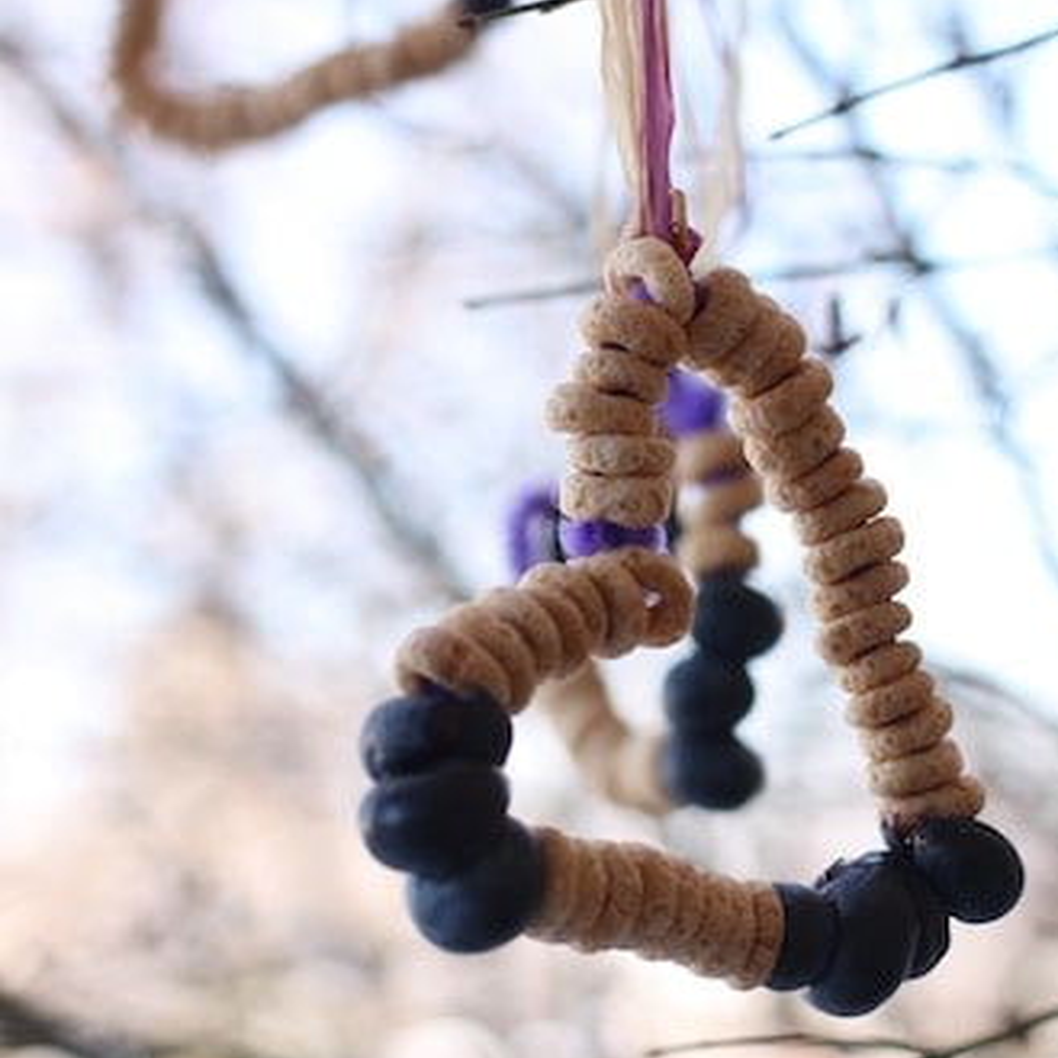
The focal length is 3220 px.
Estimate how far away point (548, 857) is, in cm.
38.8
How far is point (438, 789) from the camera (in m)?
0.38
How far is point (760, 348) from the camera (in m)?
0.43
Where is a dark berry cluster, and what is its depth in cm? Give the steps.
Pixel: (448, 818)
Opposite edges: (416, 693), (487, 947)
Size in the image = sqrt((487 - 416)^2 + (947 - 693)^2) = 264 px
True size: about 3.1 cm
Depth = focal length * true size / size in the image = 3220 * 3.1 / 264 = 37.8 cm
